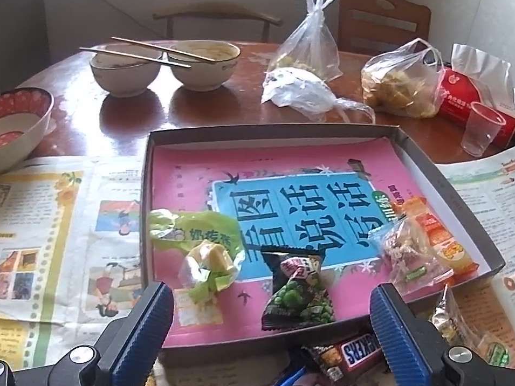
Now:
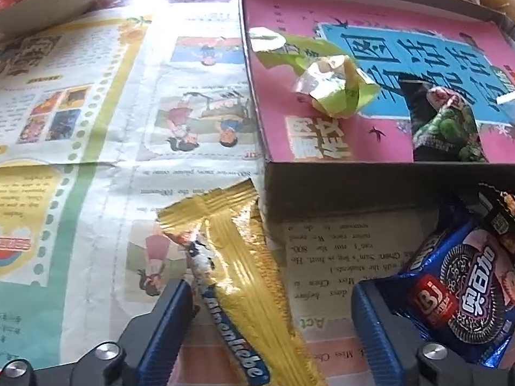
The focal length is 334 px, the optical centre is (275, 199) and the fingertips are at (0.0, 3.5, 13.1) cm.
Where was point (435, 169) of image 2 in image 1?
[271, 338]
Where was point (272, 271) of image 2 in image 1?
out of view
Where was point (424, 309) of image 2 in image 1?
out of view
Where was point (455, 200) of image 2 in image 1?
[297, 350]
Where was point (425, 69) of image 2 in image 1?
[300, 219]
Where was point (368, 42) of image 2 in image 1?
[253, 198]
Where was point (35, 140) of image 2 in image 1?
[4, 297]
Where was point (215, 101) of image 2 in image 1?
[129, 271]
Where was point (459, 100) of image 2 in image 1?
[304, 270]
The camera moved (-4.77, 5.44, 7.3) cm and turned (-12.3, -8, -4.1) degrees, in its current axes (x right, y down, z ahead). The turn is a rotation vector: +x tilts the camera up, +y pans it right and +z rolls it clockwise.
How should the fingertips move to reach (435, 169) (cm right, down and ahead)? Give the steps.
In image 1: (271, 338)
Lens distortion: too large to triangulate
Depth by eye ≈ 12.6 cm
Right of the camera ≈ 6.6 cm
Down from the camera ≈ -1.2 cm
From the fingertips = (right, down, depth) − fingertips = (6.6, -1.2, 12.6) − (0.0, 3.5, 13.1) = (6.6, -4.7, -0.5) cm
Between the fingers? no
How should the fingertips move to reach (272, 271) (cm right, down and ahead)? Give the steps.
In image 1: out of view, so can't triangulate
Depth by eye ≈ 10.8 cm
Right of the camera = (x − centre x) × depth / focal length = (272 − 275) × 10.8 / 334 = -0.1 cm
Down from the camera = (y − centre y) × depth / focal length = (271 − 199) × 10.8 / 334 = 2.3 cm
From the fingertips = (right, down, depth) − fingertips = (-0.1, 2.3, 10.8) − (0.0, 3.5, 13.1) = (-0.1, -1.2, -2.3) cm
Between the fingers? maybe
